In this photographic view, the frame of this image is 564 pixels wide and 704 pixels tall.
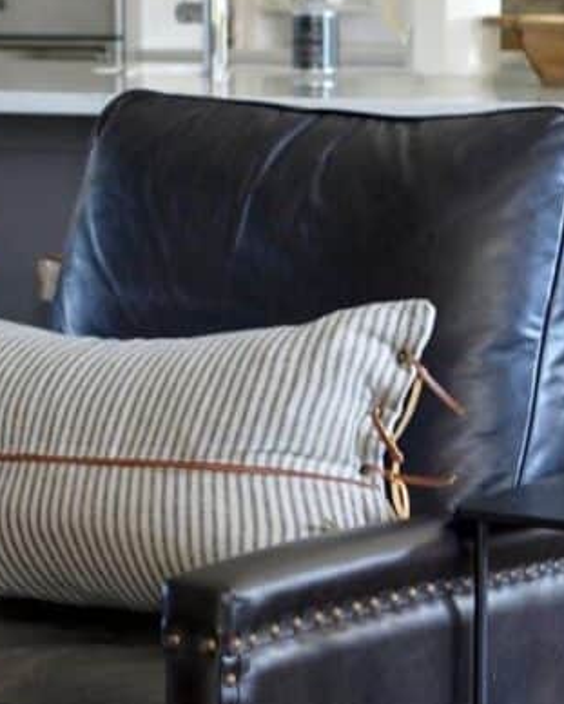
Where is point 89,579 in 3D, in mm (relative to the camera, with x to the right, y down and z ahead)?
(-183, 216, 2715)

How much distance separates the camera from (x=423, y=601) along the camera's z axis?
2.51 m

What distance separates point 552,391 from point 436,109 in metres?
1.35

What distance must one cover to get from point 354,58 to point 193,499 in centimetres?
476

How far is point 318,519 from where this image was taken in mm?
2622

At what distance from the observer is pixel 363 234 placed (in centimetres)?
284

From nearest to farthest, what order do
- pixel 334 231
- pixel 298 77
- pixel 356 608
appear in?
pixel 356 608
pixel 334 231
pixel 298 77

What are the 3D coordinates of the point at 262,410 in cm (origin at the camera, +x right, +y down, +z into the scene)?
(-2, 5, 266)

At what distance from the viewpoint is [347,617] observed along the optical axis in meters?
2.41

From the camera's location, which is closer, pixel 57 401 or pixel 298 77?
pixel 57 401

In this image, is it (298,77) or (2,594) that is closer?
(2,594)

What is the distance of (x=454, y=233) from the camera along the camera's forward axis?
9.14 ft

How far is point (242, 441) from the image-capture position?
2.65m

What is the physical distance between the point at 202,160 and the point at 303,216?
6.3 inches

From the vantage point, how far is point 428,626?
2510mm

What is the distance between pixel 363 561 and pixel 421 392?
35cm

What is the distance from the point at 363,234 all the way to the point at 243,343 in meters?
0.20

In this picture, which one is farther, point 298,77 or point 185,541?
point 298,77

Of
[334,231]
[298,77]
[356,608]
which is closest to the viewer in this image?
[356,608]

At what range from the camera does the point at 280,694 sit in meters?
2.33

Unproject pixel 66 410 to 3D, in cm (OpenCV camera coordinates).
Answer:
(-21, 6, 275)

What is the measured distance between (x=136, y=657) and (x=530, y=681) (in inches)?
14.9

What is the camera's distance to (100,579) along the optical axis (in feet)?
8.88
